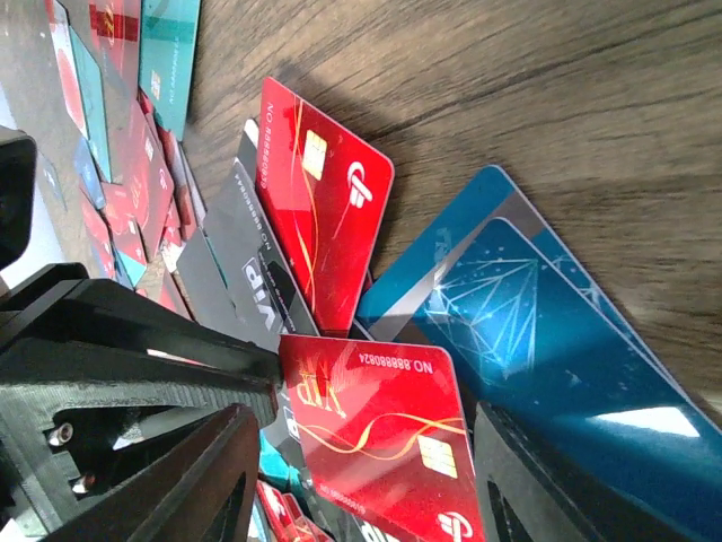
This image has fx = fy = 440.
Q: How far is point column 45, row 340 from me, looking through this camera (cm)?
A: 13.3 cm.
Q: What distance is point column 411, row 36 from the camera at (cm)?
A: 8.8 cm.
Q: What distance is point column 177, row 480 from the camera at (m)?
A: 0.062 m.
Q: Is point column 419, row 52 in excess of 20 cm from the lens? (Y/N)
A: N.
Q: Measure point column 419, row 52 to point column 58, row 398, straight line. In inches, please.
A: 5.2 in.
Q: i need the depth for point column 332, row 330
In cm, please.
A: 13.2 cm.
